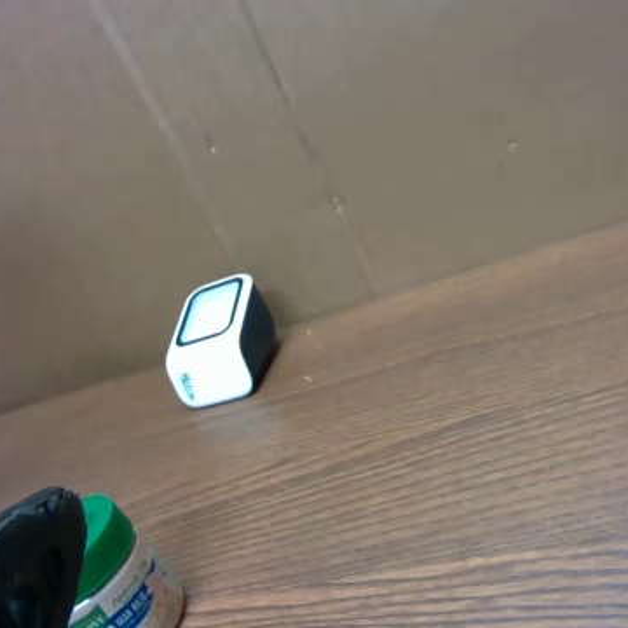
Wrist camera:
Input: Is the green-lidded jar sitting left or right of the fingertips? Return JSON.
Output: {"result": "left"}
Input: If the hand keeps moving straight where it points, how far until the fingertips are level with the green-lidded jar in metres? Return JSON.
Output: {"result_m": 0.145}
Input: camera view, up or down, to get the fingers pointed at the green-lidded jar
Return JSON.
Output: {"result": "down"}
